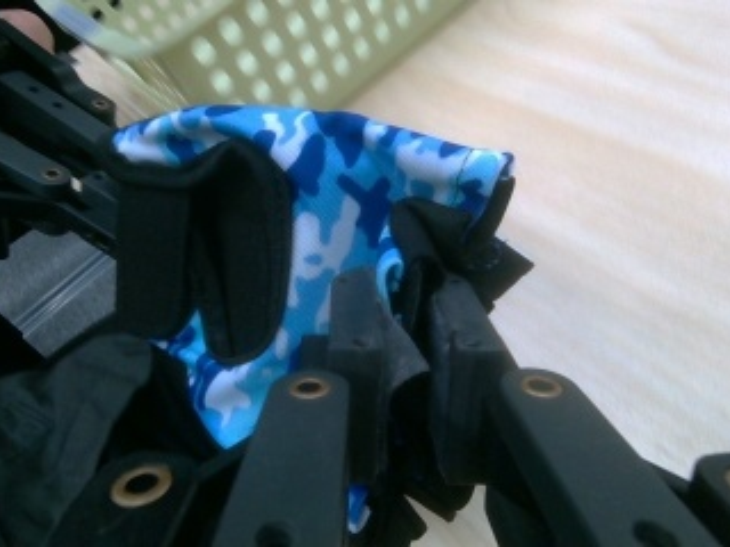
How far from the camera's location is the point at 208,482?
0.190ft

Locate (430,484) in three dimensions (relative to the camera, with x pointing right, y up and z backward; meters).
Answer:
(0.011, -0.036, -0.085)

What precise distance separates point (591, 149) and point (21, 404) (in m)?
0.371

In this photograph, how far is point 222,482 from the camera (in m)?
0.060

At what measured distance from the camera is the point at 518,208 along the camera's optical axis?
193mm

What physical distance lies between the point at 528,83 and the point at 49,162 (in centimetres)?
19.9

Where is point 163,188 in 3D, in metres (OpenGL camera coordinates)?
(-0.051, 0.021, -0.122)

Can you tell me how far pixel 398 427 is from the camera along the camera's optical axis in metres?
0.085

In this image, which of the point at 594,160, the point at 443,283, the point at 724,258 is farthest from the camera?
the point at 594,160

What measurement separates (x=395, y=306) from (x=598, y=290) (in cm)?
10.1

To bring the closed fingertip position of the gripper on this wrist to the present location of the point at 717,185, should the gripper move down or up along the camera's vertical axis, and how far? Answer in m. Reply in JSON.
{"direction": "up", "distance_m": 0.036}

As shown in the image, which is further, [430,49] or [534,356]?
[430,49]

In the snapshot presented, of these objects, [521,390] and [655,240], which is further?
[655,240]

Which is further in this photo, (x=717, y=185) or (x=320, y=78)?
(x=320, y=78)

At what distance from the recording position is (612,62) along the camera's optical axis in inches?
8.72

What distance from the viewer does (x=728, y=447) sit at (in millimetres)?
127

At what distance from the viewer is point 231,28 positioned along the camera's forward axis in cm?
20.5

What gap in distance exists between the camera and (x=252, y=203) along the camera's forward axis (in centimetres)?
10.8

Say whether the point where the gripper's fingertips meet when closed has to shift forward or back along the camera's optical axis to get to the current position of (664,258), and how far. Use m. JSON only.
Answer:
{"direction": "forward", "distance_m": 0.049}

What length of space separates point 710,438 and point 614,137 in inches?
4.63

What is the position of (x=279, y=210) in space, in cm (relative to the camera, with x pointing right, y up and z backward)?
(-1.8, 1.3, -10.2)

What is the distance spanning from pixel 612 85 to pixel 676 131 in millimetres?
38

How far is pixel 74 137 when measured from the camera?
0.513 feet

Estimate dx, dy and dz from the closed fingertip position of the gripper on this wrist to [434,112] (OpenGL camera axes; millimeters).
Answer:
(29, 85, -130)

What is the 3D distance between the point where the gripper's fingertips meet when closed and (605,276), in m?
0.091

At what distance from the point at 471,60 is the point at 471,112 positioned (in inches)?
1.63

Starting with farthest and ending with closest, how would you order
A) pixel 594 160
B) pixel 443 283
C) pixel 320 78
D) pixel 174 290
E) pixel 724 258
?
1. pixel 320 78
2. pixel 594 160
3. pixel 724 258
4. pixel 174 290
5. pixel 443 283
